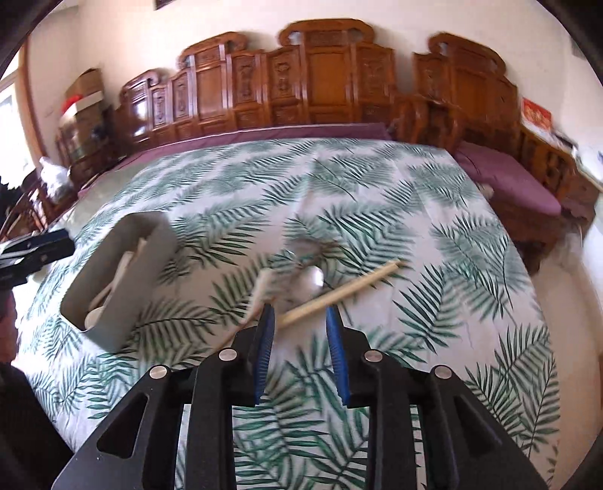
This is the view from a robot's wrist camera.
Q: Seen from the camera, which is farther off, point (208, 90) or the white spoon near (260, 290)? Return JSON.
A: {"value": "point (208, 90)"}
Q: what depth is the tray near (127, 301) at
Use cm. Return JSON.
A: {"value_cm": 21.5}
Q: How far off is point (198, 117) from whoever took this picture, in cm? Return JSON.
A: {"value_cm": 119.9}
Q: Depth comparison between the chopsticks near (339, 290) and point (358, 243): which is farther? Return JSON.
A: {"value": "point (358, 243)"}
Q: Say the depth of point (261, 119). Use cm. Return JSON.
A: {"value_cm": 114.8}
